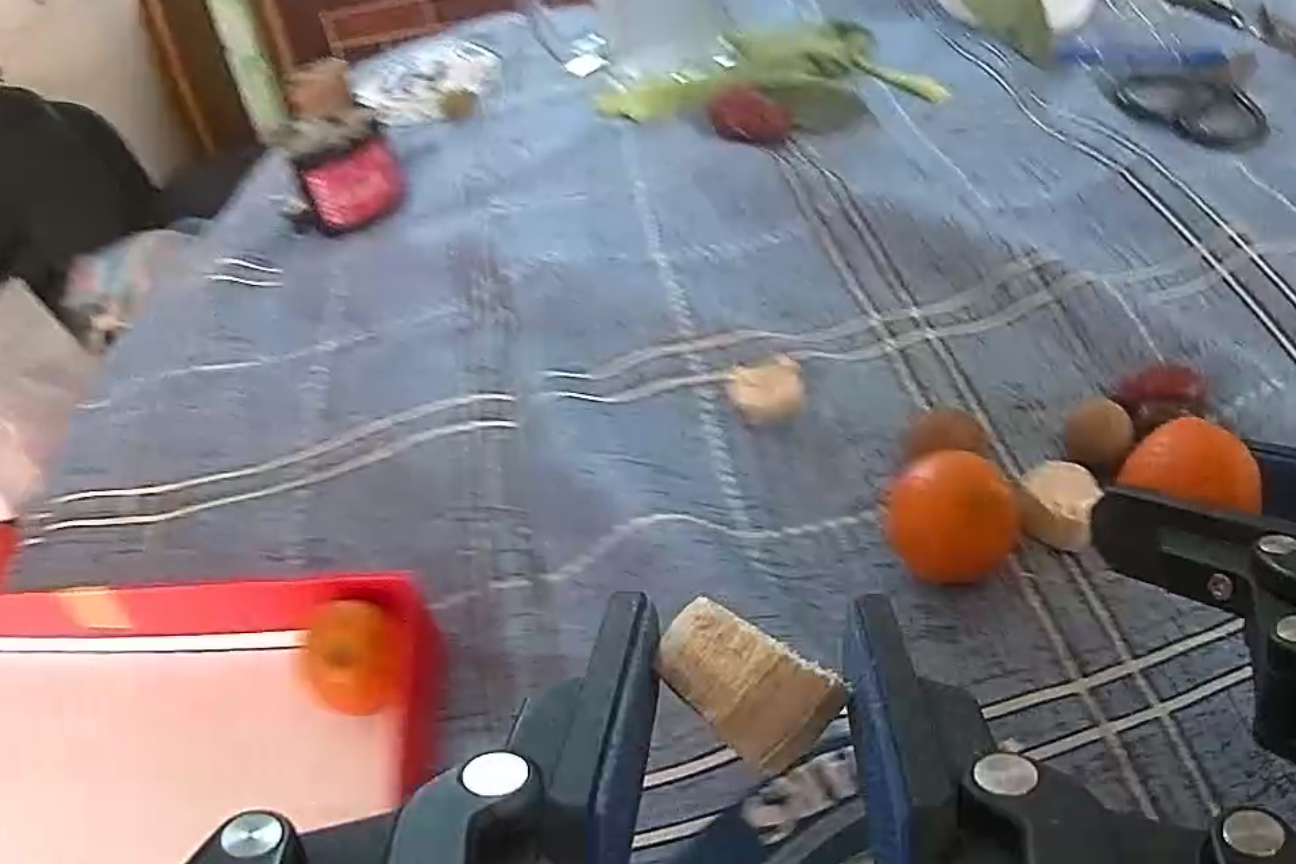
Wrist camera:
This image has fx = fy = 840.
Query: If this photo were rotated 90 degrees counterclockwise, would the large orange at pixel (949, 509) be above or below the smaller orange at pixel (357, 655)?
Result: above
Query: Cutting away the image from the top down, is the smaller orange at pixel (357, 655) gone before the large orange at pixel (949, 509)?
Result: no
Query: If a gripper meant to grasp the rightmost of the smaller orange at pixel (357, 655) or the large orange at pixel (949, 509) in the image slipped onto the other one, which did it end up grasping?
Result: the smaller orange
